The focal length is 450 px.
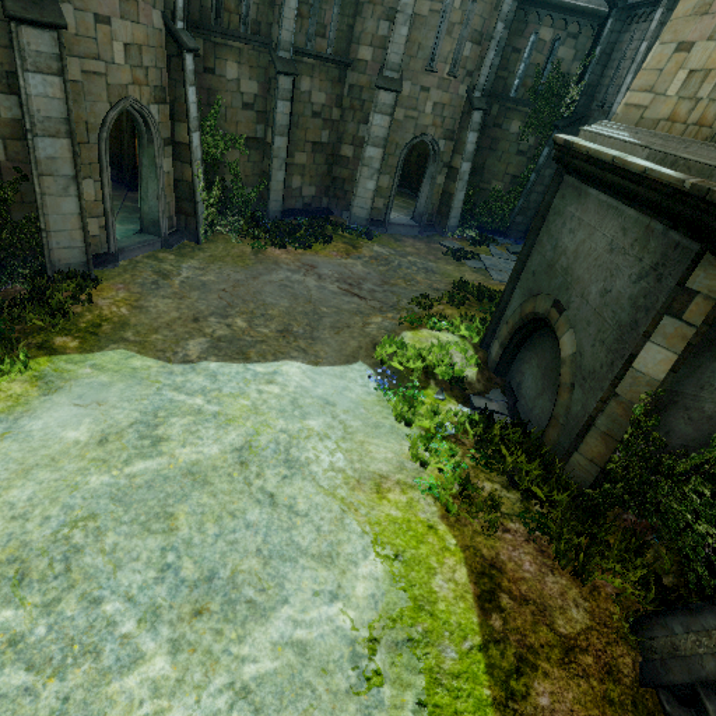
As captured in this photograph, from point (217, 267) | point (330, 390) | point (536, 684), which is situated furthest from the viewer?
point (217, 267)

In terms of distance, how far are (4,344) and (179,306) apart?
352 cm

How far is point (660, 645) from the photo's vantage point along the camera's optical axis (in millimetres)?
5702

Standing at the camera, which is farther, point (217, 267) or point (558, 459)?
point (217, 267)

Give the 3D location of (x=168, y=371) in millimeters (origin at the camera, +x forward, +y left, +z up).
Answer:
(8391, 3636, -234)

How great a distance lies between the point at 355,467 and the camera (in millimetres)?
7022

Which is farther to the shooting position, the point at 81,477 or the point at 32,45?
the point at 32,45

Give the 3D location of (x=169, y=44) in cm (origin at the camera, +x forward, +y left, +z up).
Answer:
(1098, 495, 825)

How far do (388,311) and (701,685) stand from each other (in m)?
8.98

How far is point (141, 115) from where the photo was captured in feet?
35.8

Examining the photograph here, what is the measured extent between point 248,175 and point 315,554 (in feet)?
46.3

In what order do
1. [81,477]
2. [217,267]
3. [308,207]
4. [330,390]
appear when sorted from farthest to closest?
1. [308,207]
2. [217,267]
3. [330,390]
4. [81,477]

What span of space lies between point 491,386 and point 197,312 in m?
7.05

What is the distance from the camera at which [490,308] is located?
13.1 metres

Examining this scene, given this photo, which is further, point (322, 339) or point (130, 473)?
point (322, 339)

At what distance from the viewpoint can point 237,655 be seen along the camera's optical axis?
4622mm

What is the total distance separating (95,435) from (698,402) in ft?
27.9

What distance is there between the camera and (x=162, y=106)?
11.5 meters

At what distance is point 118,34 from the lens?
9.49m

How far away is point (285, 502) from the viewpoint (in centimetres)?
620

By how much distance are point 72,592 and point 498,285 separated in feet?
47.8

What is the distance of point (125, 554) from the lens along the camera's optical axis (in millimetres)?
5117

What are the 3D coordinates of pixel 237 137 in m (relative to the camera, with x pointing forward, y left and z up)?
(14.78, 4.20, 7.63)
